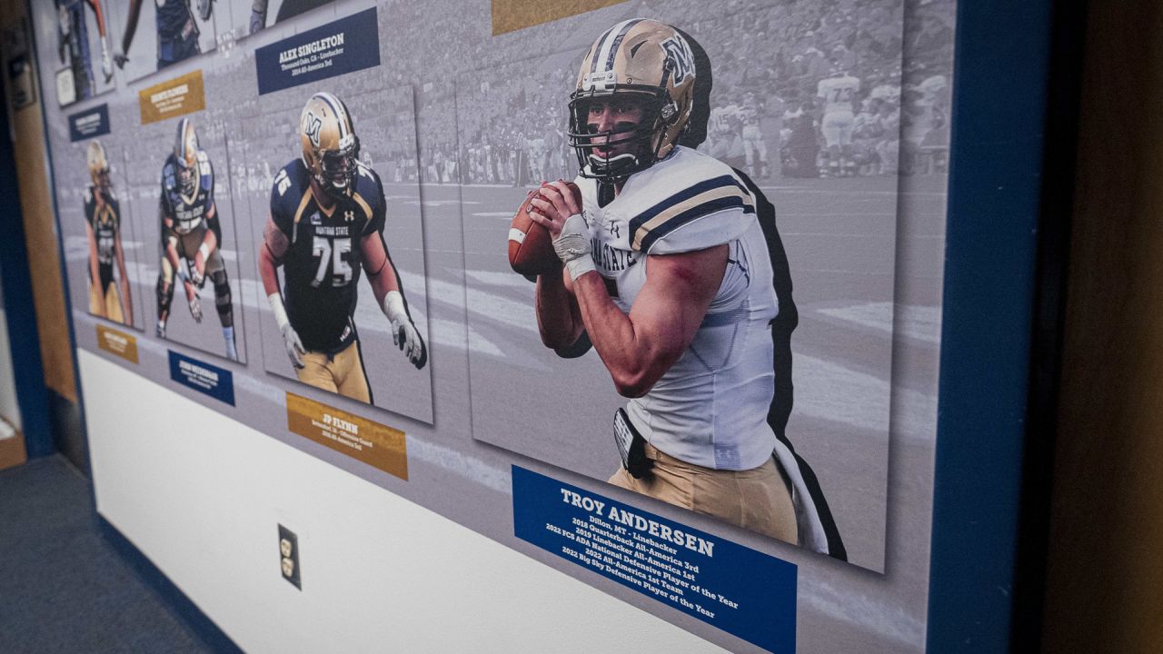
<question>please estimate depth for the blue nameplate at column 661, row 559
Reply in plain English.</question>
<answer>The blue nameplate at column 661, row 559 lies at roughly 95.2 cm from the camera.</answer>
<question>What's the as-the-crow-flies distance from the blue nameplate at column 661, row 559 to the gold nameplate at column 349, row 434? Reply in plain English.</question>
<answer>The straight-line distance between the blue nameplate at column 661, row 559 and the gold nameplate at column 349, row 434 is 62.7 cm.</answer>
